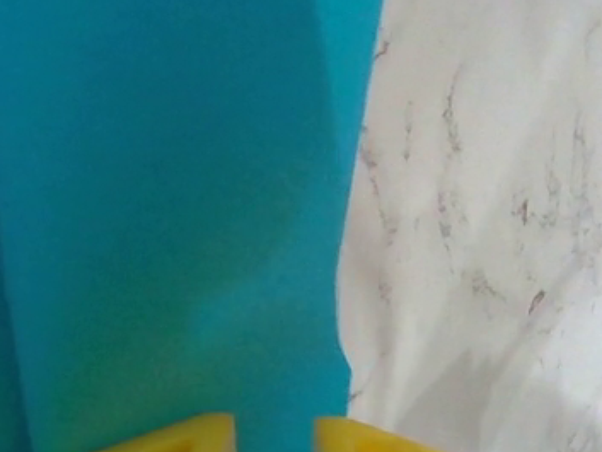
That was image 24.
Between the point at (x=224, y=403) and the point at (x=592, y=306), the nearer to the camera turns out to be the point at (x=224, y=403).
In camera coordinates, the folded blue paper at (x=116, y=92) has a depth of 70 mm.
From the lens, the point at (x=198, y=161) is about 80 mm away.
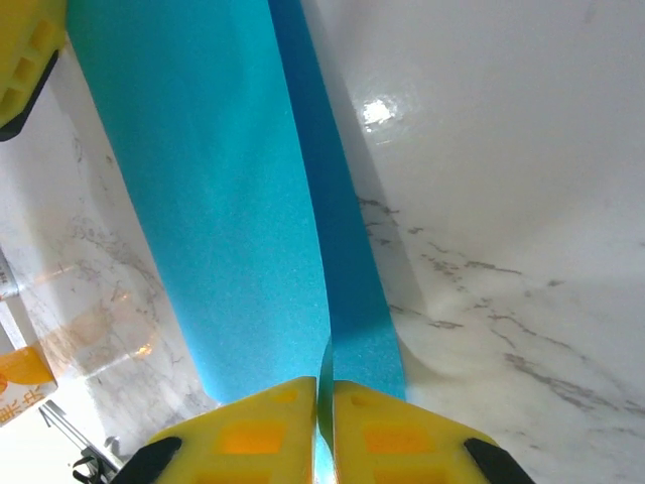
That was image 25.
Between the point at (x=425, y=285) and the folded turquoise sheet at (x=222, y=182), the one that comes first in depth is the point at (x=425, y=285).
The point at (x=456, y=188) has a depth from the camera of 72 mm.
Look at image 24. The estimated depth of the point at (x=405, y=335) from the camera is 147 mm.
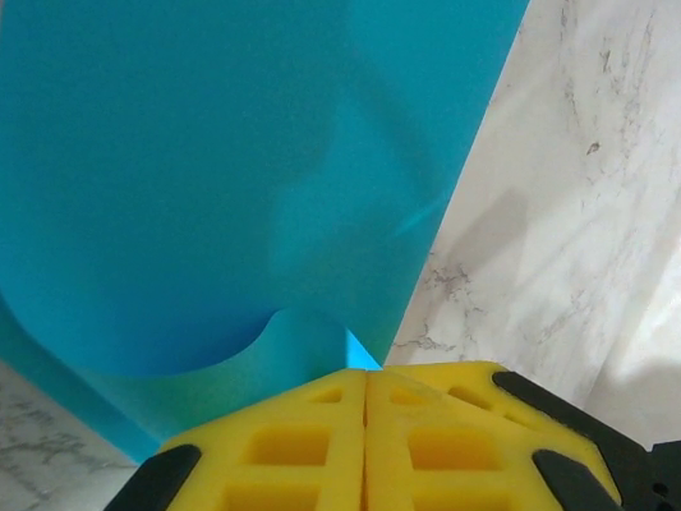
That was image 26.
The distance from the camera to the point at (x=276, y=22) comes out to 74 mm.
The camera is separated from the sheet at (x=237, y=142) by 77 mm.
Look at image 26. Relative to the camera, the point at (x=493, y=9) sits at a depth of 114 mm.
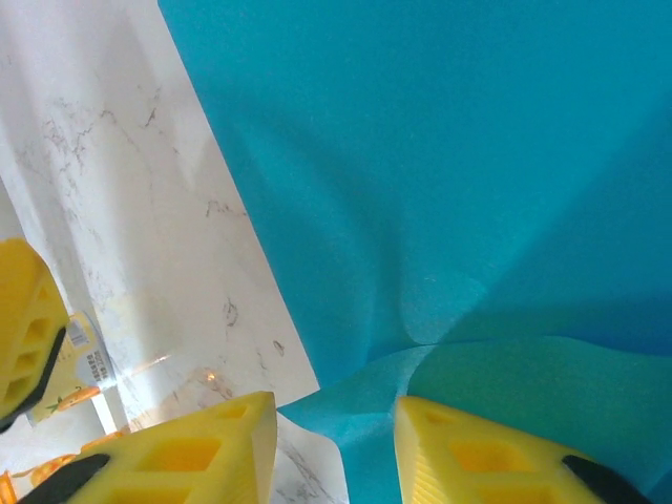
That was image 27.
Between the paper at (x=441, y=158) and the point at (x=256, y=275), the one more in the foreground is the paper at (x=441, y=158).
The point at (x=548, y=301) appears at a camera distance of 60 mm.
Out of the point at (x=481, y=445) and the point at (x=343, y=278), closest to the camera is the point at (x=481, y=445).
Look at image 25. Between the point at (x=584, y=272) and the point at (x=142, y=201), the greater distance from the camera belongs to the point at (x=142, y=201).
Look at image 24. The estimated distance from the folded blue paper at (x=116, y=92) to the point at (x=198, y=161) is 14 mm.
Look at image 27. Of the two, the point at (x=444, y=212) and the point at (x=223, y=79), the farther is the point at (x=223, y=79).
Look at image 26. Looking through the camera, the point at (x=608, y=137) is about 228 mm away.
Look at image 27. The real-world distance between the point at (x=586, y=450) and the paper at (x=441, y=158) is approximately 50 mm.
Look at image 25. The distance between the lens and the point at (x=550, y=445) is 81 mm.
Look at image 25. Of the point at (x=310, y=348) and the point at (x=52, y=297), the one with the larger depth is the point at (x=52, y=297).
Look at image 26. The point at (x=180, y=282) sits 79 mm from the camera.
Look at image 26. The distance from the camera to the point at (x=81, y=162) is 62 mm.
